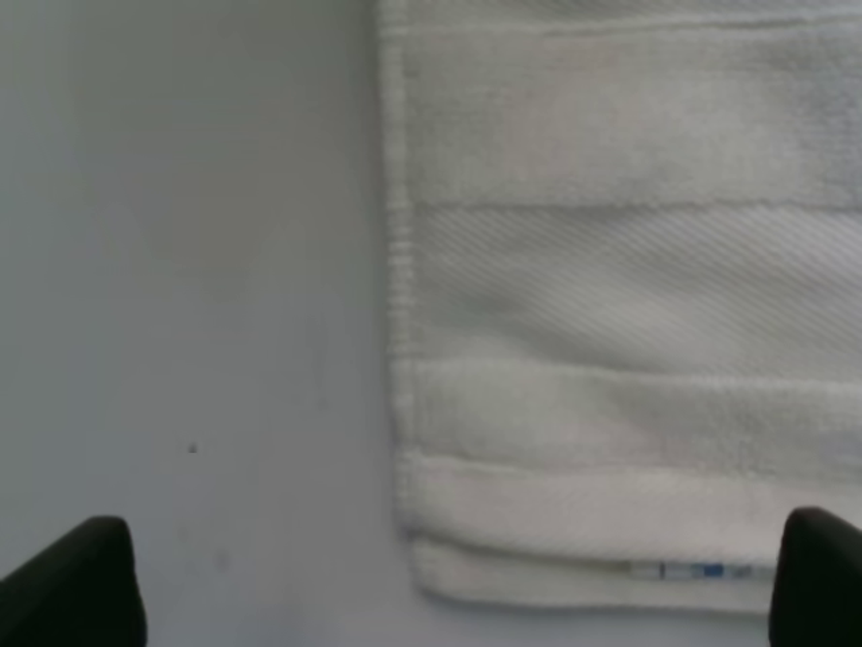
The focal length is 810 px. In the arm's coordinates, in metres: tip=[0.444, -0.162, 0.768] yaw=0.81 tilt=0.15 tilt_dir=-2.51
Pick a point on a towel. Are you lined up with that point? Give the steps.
Towel: pixel (620, 339)
Going straight down, the gripper lands at: (482, 418)
Gap right in the image ~ 0.024 m
Gap up in the image ~ 0.016 m
Image right, in the arm's axes = (cos(yaw), sin(yaw)) = (cos(0.81), sin(0.81)) = (0.689, 0.724)
Image up, in the arm's axes = (-sin(yaw), cos(yaw)) = (-0.724, 0.689)
Move = gap right * image right + gap up * image up = 0.024 * (0.689, 0.724) + 0.016 * (-0.724, 0.689) = (0.005, 0.028) m
Goal = tip + move = (0.444, -0.162) + (0.005, 0.028) = (0.449, -0.134) m
Length of the move = sqrt(0.005**2 + 0.028**2) = 0.028 m
Lined up (within 0.02 m)? 0.028 >= 0.02, so no
